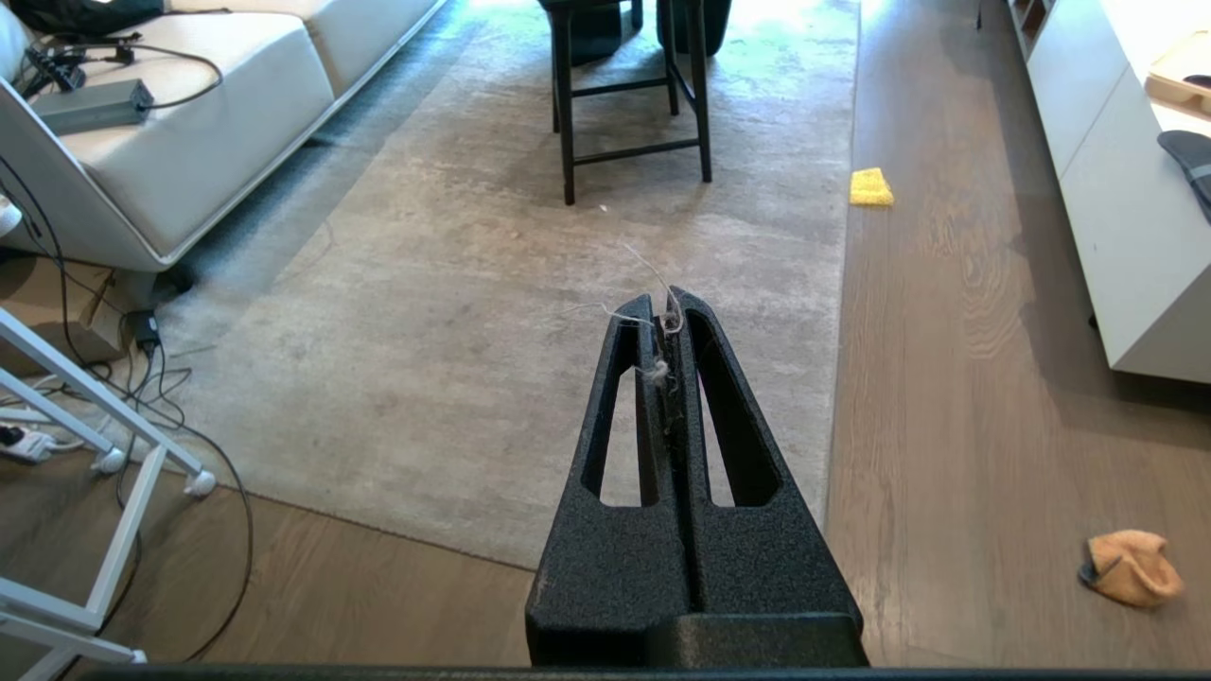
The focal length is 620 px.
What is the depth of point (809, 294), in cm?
145.2
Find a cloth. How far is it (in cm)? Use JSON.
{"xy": [1131, 566], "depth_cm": 97.6}
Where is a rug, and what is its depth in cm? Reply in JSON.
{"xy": [491, 311], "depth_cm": 149.4}
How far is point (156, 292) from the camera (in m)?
1.616
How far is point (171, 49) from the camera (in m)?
1.562
